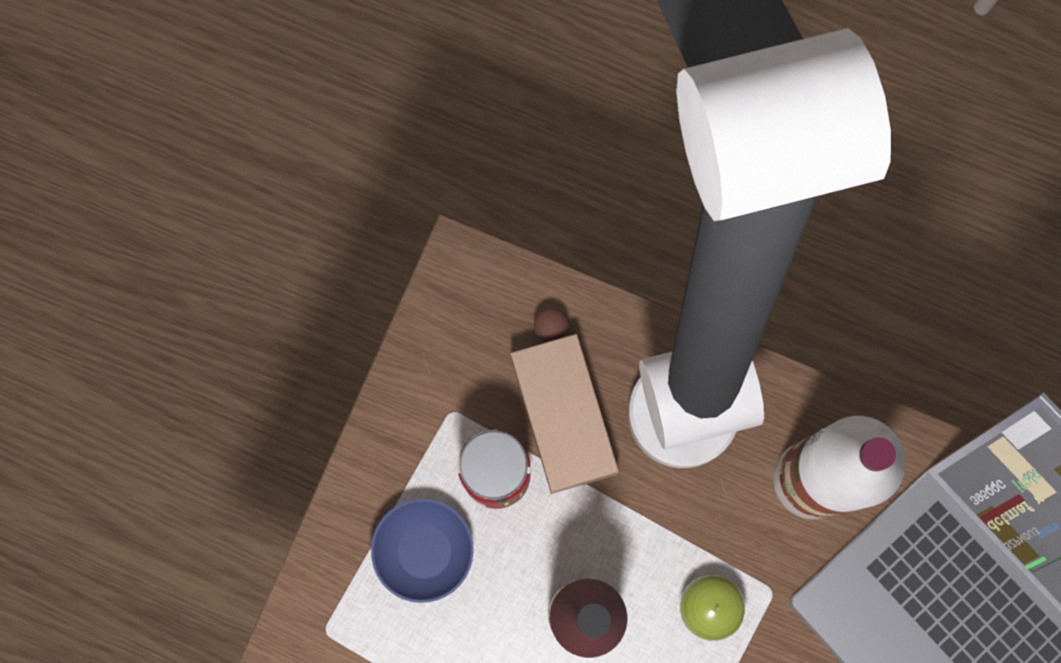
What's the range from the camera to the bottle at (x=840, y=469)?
1.33 m
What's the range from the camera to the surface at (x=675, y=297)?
2.43 m
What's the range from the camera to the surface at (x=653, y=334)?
1.62 m
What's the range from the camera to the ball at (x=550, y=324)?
1.58 m
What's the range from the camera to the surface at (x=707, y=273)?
1.03 m
